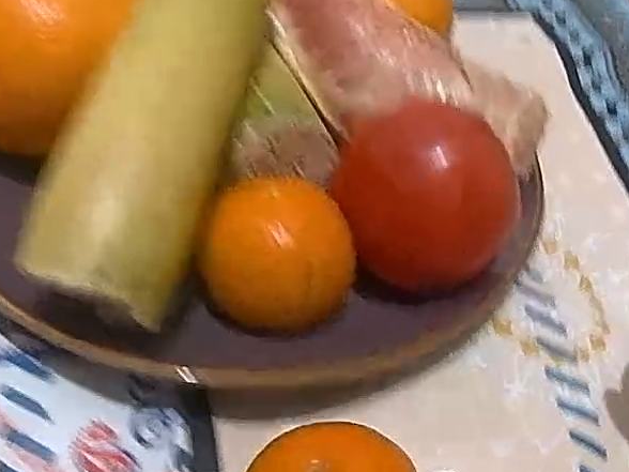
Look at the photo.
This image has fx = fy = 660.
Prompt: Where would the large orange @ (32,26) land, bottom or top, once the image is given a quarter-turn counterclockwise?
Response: bottom

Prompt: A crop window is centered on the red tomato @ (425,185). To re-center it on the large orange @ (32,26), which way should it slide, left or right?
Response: left

